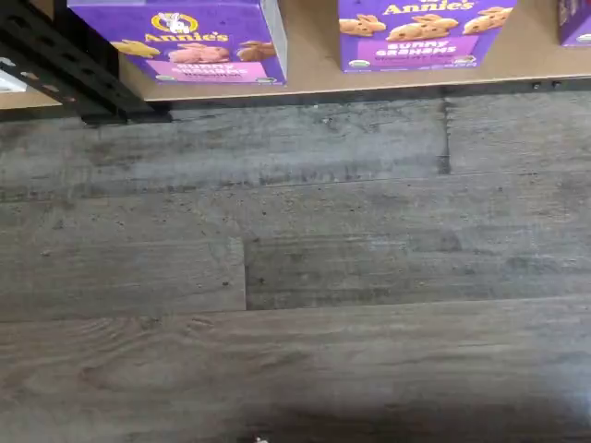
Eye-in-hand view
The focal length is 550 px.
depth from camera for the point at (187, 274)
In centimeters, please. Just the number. 64.8
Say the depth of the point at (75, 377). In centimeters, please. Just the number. 65.0
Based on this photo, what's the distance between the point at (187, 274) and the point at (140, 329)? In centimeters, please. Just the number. 8.3
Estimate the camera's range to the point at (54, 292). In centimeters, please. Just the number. 66.0
